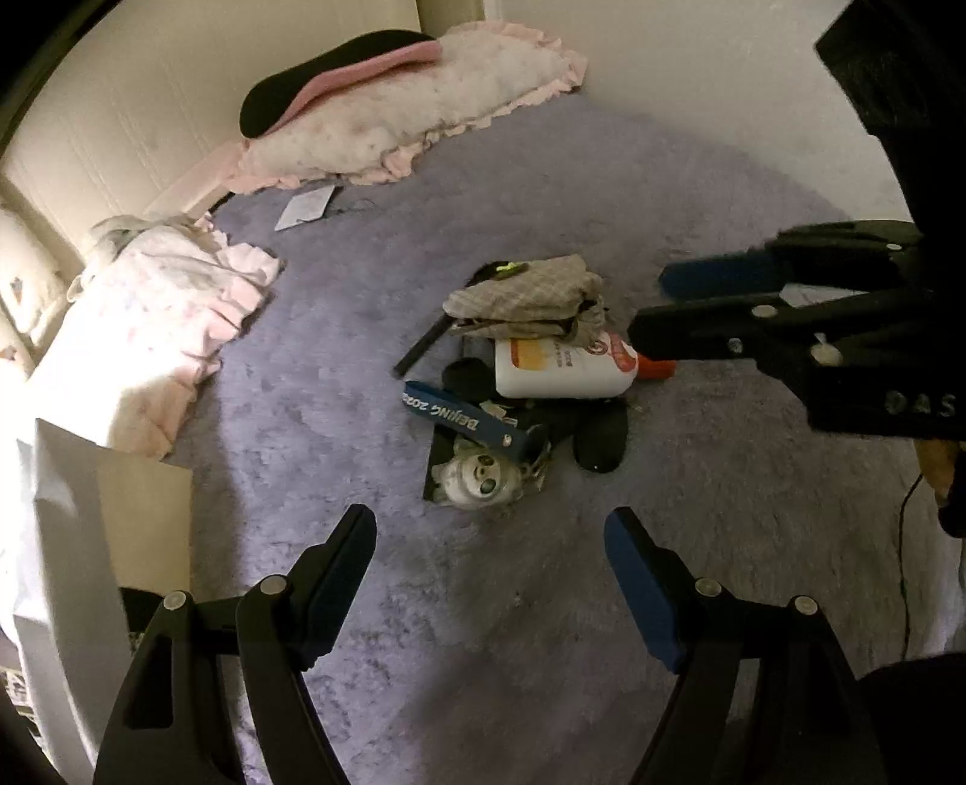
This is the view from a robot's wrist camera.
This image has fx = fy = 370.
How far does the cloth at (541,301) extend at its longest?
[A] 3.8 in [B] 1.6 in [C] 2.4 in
[A] 3.8 in
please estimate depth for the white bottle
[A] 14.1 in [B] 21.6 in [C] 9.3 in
[C] 9.3 in
